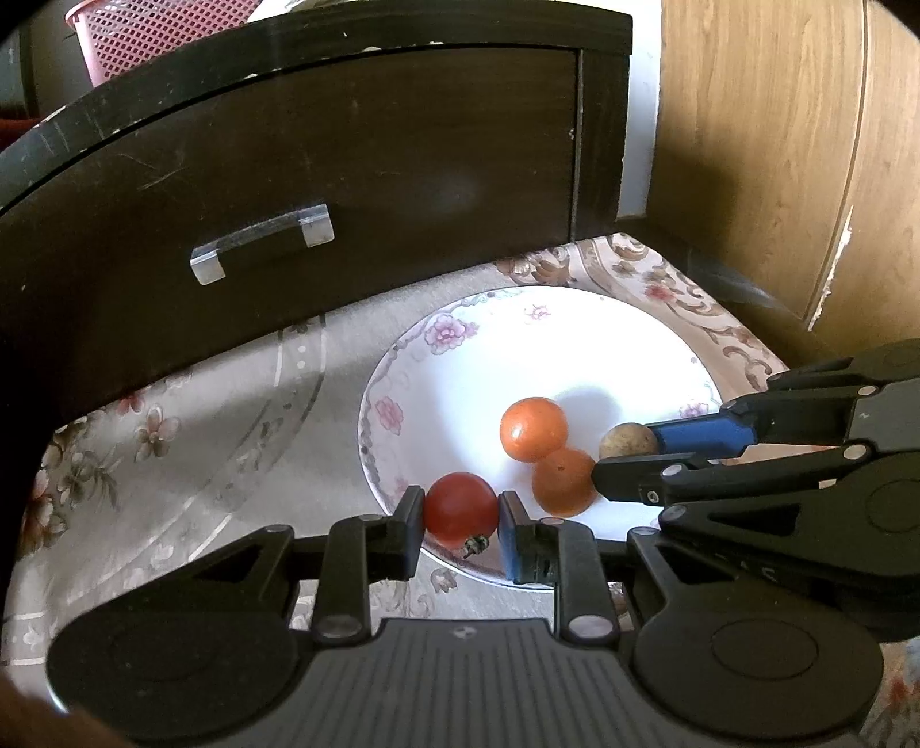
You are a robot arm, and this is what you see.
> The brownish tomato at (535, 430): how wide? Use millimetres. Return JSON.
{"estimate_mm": 32}
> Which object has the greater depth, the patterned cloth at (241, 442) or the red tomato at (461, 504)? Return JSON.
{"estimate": "patterned cloth"}
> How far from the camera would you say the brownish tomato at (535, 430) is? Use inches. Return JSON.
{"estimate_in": 7.6}
